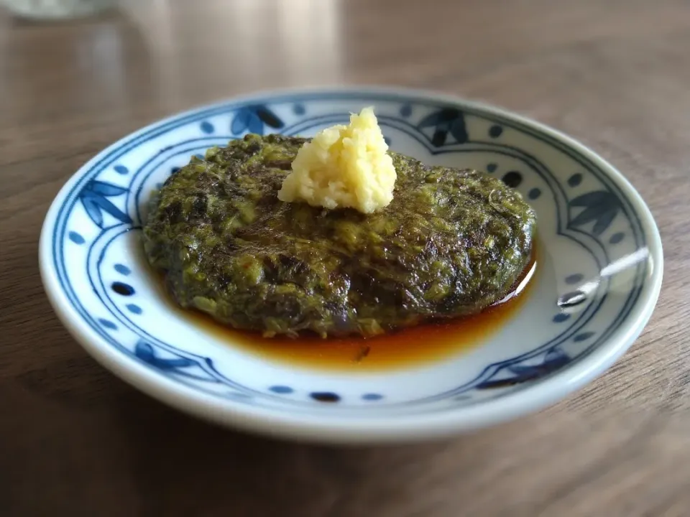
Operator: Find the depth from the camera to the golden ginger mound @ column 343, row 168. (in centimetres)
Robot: approx. 22.4 centimetres
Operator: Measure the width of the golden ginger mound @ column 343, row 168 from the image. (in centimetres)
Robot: approx. 2.9 centimetres
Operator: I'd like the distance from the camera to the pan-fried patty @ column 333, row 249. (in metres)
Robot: approx. 0.224 metres
